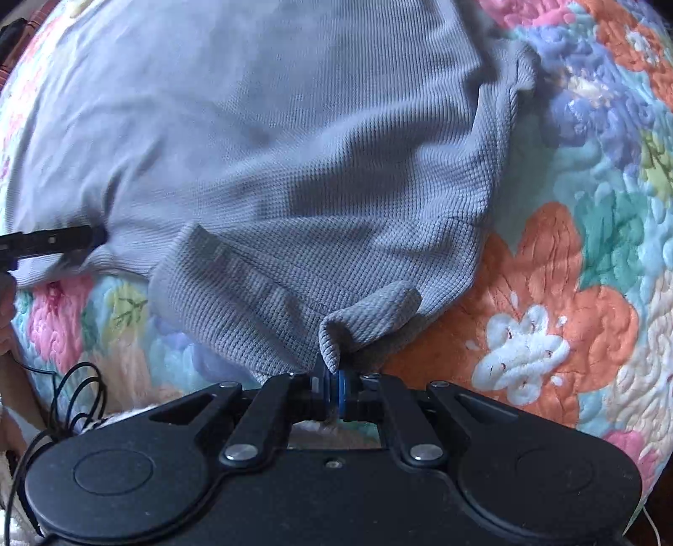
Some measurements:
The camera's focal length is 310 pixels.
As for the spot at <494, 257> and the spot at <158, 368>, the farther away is the spot at <158, 368>.
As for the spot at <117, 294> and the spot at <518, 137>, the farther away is the spot at <117, 294>.
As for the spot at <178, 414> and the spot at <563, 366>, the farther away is the spot at <563, 366>.
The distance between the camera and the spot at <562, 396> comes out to 15 centimeters.
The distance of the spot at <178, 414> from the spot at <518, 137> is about 22 centimeters.
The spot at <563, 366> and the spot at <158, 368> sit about 28 centimeters from each other.
